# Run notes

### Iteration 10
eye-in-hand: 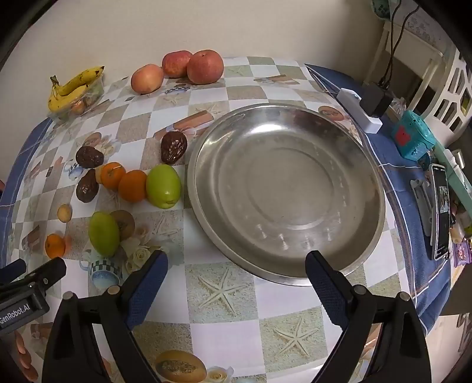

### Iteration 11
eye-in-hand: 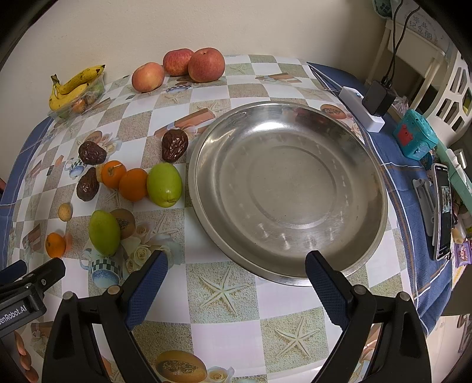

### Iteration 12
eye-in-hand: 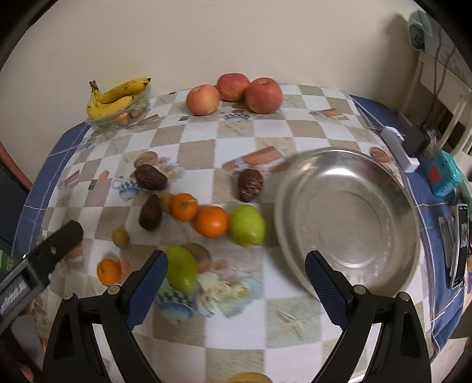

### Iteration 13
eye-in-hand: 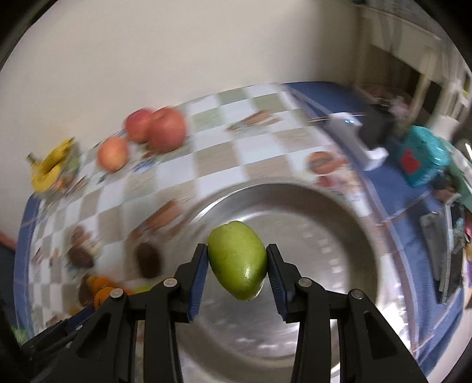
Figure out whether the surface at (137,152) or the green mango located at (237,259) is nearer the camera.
the green mango located at (237,259)
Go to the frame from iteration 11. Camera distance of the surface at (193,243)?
about 17.8 centimetres
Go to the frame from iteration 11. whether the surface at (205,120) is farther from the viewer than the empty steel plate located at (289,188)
yep
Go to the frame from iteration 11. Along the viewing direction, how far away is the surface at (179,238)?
about 18.0 centimetres
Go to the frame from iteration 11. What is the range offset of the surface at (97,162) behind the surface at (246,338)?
about 8.0 centimetres
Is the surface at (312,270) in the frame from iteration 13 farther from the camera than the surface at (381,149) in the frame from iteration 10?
nope
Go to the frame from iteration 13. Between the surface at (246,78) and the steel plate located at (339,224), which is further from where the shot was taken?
the surface at (246,78)
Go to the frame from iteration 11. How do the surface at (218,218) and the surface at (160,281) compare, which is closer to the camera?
the surface at (160,281)
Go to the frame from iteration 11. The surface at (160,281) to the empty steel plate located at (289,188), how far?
about 16.6 centimetres
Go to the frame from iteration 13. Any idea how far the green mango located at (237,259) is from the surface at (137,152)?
about 33.4 centimetres
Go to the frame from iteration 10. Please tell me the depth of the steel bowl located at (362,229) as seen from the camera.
about 17.3 centimetres
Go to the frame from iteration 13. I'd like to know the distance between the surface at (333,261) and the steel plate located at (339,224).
about 4.5 centimetres
